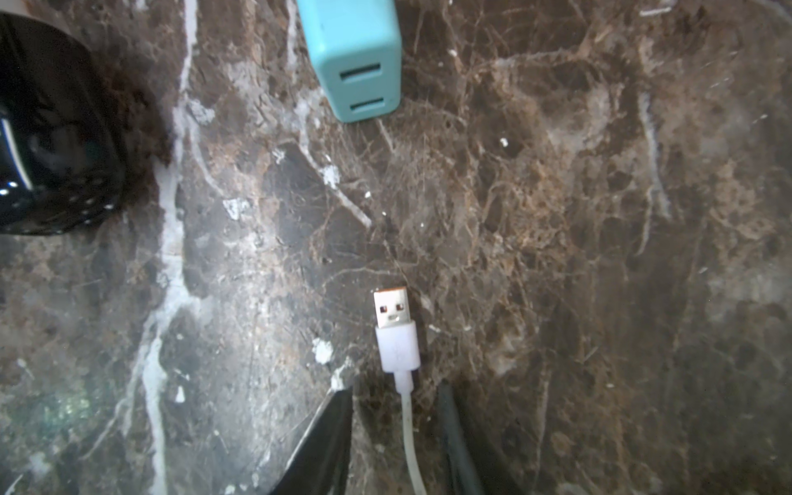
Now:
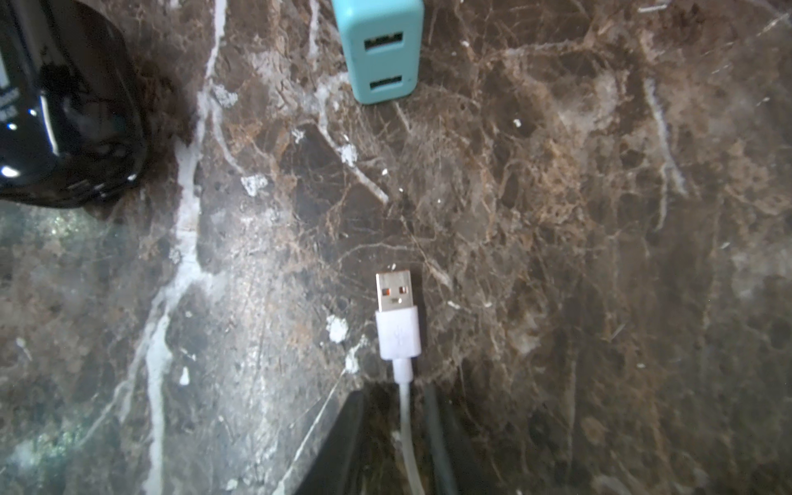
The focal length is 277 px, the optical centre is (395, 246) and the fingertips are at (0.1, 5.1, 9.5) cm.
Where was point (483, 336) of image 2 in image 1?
[462, 358]
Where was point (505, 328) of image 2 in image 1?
[483, 351]
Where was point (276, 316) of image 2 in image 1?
[264, 338]
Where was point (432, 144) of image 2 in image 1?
[416, 166]
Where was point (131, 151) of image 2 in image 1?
[108, 179]
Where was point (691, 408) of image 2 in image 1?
[653, 424]
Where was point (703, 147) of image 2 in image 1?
[692, 168]
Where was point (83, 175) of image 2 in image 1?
[62, 207]
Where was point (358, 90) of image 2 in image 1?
[338, 112]
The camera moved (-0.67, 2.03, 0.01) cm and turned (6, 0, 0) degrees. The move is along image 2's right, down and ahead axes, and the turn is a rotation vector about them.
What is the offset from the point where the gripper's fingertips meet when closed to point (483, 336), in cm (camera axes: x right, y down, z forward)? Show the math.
In image 1: (462, 358)
Lens distortion: small
With the camera's turn undone = (462, 358) rotated by (-6, 0, 0) degrees = (465, 393)
Parallax in y = 393 - 336 = 57 px
Pixels from centre = 393 - 246 = 147 px
Depth = (focal length * move down - pixels from centre * move ahead) / parallax = (277 * 2.03 - 147 * 0.01) / 57 = (562.31 - 1.47) / 57 = 560.84 / 57 = 9.8 cm
Right of the camera ~ 3.1 cm
Down from the camera ~ 3.0 cm
Offset = (right, down, depth) - fingertips = (3.1, 3.0, 9.8) - (0.1, 5.1, 9.5) = (3.0, -2.1, 0.3) cm
Is that point where the fingertips would close? maybe
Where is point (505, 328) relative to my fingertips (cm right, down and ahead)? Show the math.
In image 1: (483, 351)
Lens distortion: small
With the camera's turn undone = (483, 351) rotated by (-6, 0, 0) degrees = (487, 386)
Parallax in y = 386 - 328 = 58 px
Pixels from centre = 386 - 246 = 140 px
Depth = (focal length * move down - pixels from centre * move ahead) / parallax = (277 * 2.03 - 140 * 0.01) / 58 = (562.31 - 1.4) / 58 = 560.91 / 58 = 9.7 cm
Right of the camera ~ 3.8 cm
Down from the camera ~ 2.7 cm
Offset = (right, down, depth) - fingertips = (3.8, 2.7, 9.7) - (0.1, 5.1, 9.5) = (3.7, -2.4, 0.2) cm
Is that point where the fingertips would close? no
